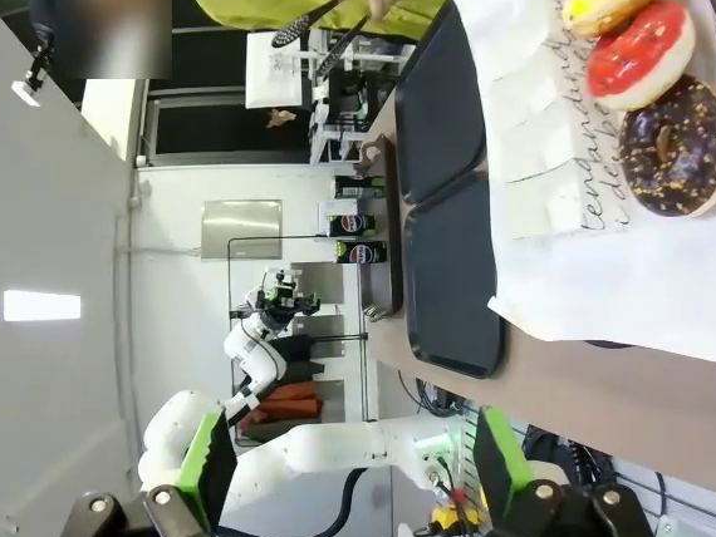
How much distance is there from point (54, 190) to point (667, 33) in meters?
3.844

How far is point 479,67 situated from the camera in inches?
17.51

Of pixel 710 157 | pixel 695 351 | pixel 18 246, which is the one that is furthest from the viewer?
pixel 18 246

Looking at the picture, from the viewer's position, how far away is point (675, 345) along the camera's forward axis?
10.03 inches

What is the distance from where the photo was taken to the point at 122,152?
427.5cm

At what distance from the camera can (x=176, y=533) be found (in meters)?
0.079

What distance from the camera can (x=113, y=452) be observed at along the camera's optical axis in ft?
11.943

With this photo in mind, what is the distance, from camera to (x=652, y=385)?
0.288 meters

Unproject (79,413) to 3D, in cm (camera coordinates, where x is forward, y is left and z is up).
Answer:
(315.0, 230.8, -118.6)

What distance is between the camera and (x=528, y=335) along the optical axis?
1.531 feet

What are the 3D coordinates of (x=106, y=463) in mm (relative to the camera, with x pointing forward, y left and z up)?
(3434, 2293, -1764)

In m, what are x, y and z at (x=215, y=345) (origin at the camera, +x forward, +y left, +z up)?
(4.702, 1.538, -0.828)

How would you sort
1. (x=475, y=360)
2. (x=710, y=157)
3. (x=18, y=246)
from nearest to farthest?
(x=710, y=157) → (x=475, y=360) → (x=18, y=246)

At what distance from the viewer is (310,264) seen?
488.5 centimetres

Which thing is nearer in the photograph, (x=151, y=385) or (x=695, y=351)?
(x=695, y=351)

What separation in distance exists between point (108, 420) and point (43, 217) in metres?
2.010

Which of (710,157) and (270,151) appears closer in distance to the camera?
(710,157)

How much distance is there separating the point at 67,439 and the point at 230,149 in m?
3.474

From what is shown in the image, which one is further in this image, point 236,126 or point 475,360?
point 236,126

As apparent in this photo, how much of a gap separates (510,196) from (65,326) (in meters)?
3.724

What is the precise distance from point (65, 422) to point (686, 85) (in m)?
3.883

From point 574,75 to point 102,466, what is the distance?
171.46 inches

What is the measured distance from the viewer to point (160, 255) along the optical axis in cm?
467.0
